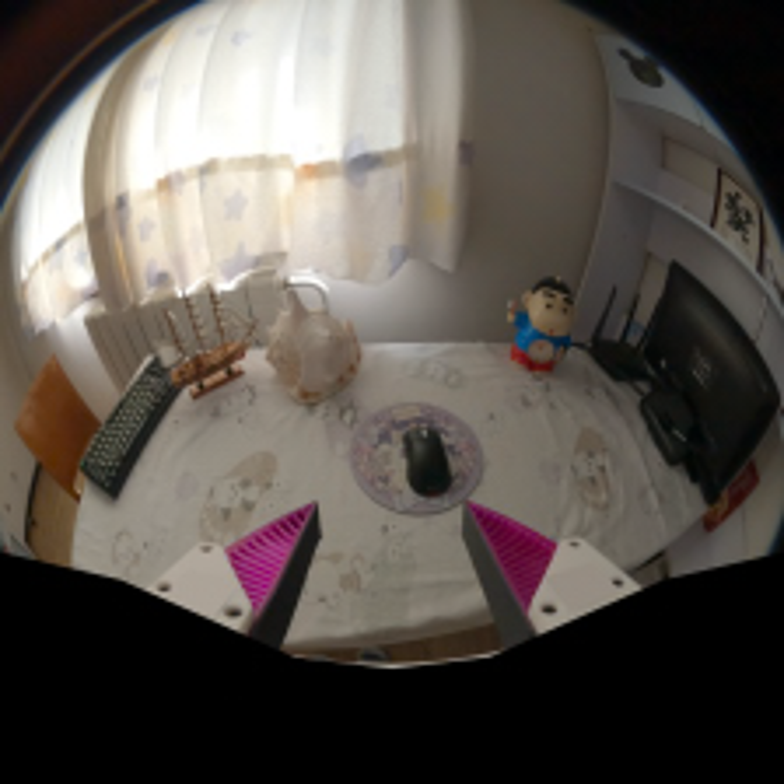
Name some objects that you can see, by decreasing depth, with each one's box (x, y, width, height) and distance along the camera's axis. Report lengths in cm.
1. black router: [588, 287, 63, 95], 69.8 cm
2. cartoon boy figurine: [508, 276, 66, 95], 57.4 cm
3. large white seashell: [266, 287, 94, 119], 52.9 cm
4. wooden model ship: [164, 287, 95, 112], 52.4 cm
5. round purple mouse pad: [350, 402, 133, 112], 50.4 cm
6. black computer mouse: [402, 427, 50, 70], 46.1 cm

